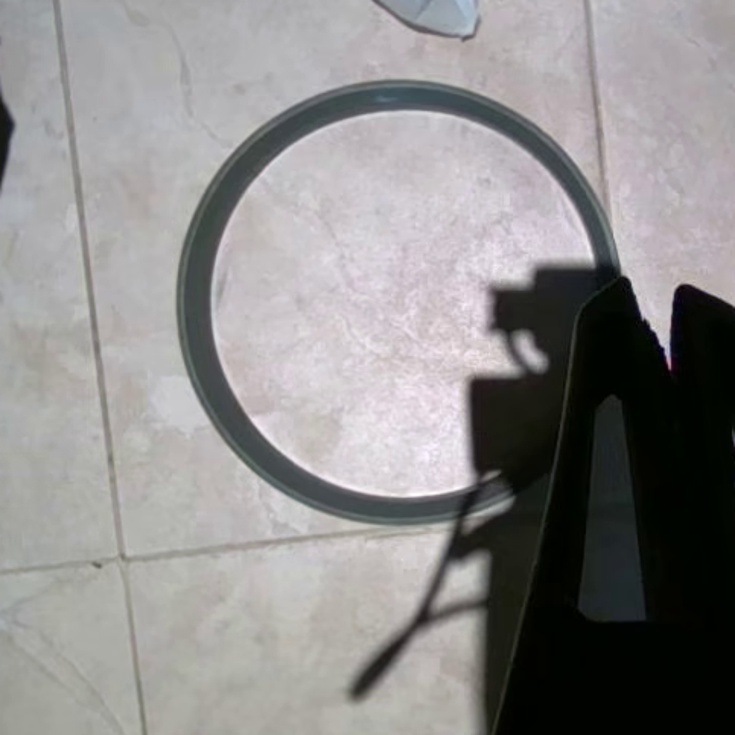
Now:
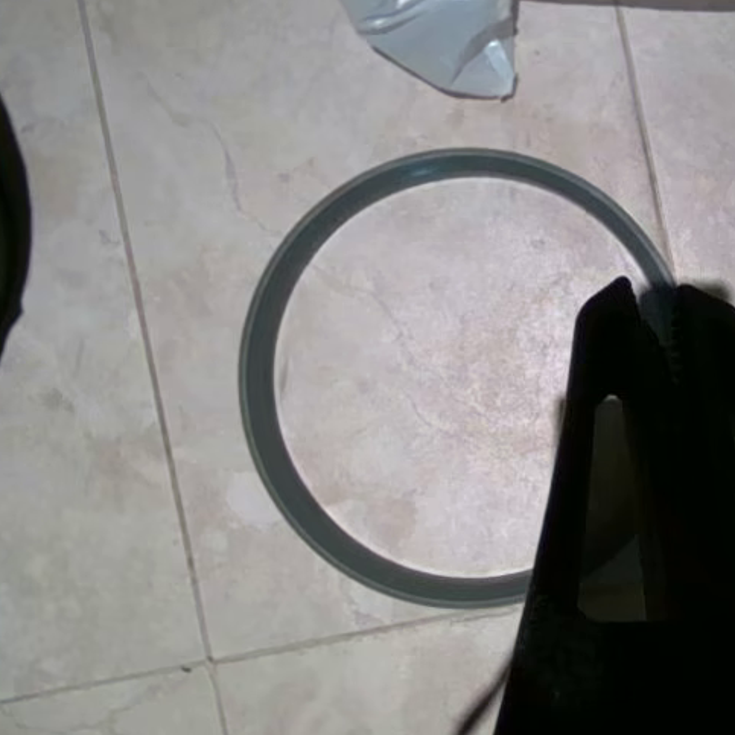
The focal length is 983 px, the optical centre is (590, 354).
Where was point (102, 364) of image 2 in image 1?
[35, 255]
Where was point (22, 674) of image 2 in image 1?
out of view
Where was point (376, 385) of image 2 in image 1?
[313, 303]
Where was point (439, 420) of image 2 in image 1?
[372, 342]
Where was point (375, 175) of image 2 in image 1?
[330, 98]
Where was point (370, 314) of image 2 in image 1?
[314, 232]
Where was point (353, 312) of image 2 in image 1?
[297, 229]
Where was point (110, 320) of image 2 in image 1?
[47, 211]
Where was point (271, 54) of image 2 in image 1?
out of view
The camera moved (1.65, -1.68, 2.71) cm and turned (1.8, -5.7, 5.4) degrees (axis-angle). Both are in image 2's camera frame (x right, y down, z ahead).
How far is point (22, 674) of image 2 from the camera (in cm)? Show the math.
Match in image 1: out of view, so can't triangulate
Estimated depth ~ 56.7 cm
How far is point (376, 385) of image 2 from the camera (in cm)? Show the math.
Match in image 1: (313, 303)
Lens distortion: small
Corrected for the turn = (313, 303) rotated by (-1.8, 5.7, -5.4) degrees = (414, 356)
Shift in x = 414 - 376 = 38 px
Pixels from centre = 414 - 590 = -176 px
Depth = (focal length * move right - pixels from centre * move ahead) / shift = (983 * 1.65 - (-176) * 2.71) / 38 = (1621.95 - (-476.96)) / 38 = 2098.91 / 38 = 55.2 cm
